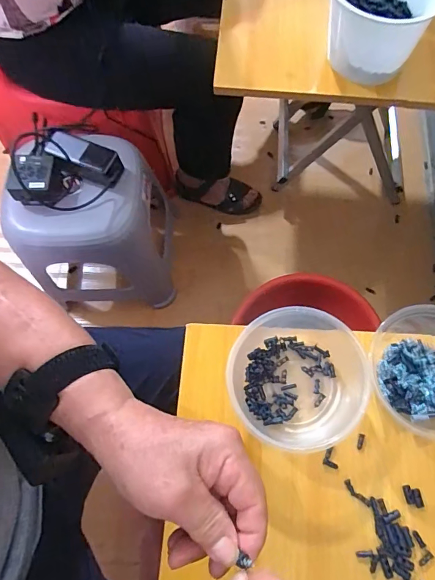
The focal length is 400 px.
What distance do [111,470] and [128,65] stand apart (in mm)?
796

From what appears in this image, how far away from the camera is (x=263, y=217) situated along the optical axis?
3.695 feet

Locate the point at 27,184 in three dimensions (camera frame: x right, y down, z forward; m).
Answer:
(-0.339, -0.191, 0.782)

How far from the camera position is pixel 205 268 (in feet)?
3.627

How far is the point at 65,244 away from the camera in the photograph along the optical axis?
796 mm

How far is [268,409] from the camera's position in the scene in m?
0.427

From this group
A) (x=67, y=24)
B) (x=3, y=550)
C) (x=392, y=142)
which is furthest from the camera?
(x=392, y=142)

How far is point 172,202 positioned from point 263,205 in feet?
0.840

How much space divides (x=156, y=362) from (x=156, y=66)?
61.8 centimetres

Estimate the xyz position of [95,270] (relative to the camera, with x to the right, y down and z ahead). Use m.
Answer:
(-0.320, -0.050, 1.131)

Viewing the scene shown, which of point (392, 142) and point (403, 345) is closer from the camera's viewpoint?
point (403, 345)

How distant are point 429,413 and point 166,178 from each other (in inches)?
34.47

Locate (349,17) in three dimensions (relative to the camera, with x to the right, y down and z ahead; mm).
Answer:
(200, -407, 584)

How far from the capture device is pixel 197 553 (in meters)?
0.258

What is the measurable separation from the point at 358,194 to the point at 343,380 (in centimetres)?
84.8

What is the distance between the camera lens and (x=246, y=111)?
4.230 ft

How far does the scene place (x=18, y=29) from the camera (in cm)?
77.4

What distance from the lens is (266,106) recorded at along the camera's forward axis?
1288 millimetres

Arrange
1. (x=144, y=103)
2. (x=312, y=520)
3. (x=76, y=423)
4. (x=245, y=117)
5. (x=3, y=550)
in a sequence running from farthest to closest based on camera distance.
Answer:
(x=245, y=117)
(x=144, y=103)
(x=312, y=520)
(x=3, y=550)
(x=76, y=423)

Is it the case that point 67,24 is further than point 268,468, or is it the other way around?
point 67,24

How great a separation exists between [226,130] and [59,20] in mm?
357

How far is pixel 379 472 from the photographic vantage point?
0.401 metres

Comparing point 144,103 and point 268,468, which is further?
point 144,103
